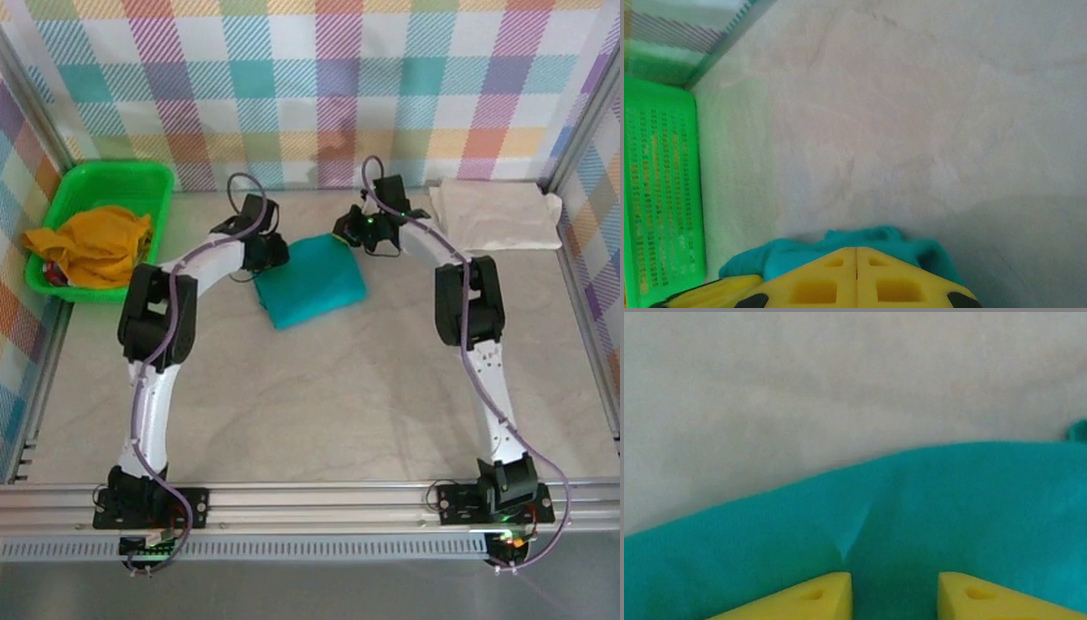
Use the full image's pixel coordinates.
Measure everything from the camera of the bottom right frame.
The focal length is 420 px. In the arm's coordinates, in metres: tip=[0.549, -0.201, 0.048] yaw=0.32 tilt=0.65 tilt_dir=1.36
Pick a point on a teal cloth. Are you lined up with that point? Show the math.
Teal cloth: pixel (1035, 500)
Going straight down, the gripper lands at: (887, 589)
Gap right in the picture ≈ 0.041 m
Gap up in the picture ≈ 0.020 m
Picture right, in the arm's axes = (cos(yaw), sin(yaw)) = (cos(0.32), sin(0.32)) = (0.949, 0.315)
Picture up, in the arm's axes = (-sin(yaw), cos(yaw)) = (-0.315, 0.949)
Move = gap right * picture right + gap up * picture up = 0.041 * (0.949, 0.315) + 0.020 * (-0.315, 0.949) = (0.033, 0.032) m
New position = tip + move = (0.549, -0.201) + (0.033, 0.032) = (0.582, -0.169) m
Length of the move = sqrt(0.033^2 + 0.032^2) = 0.046 m
Lined up (within 0.02 m)? 0.046 >= 0.02, so no
